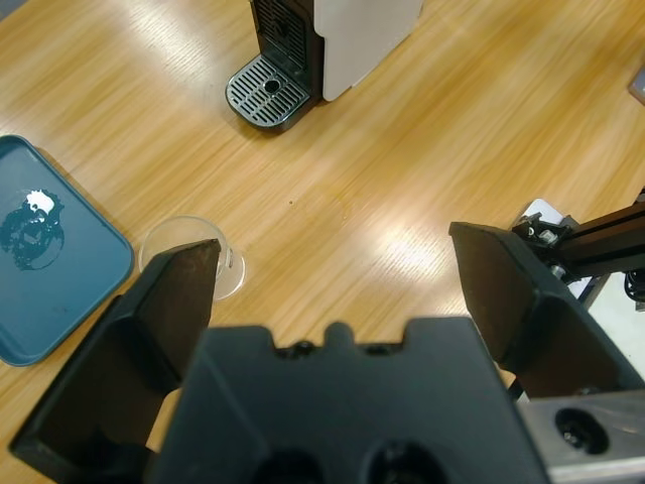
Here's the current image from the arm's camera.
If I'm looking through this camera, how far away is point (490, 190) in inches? 14.9
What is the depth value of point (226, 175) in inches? 14.2
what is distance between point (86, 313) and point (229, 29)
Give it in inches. 15.5
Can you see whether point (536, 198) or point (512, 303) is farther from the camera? point (536, 198)
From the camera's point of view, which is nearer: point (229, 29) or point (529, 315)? point (529, 315)
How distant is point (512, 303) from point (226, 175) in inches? 13.7
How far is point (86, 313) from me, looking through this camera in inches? 12.4
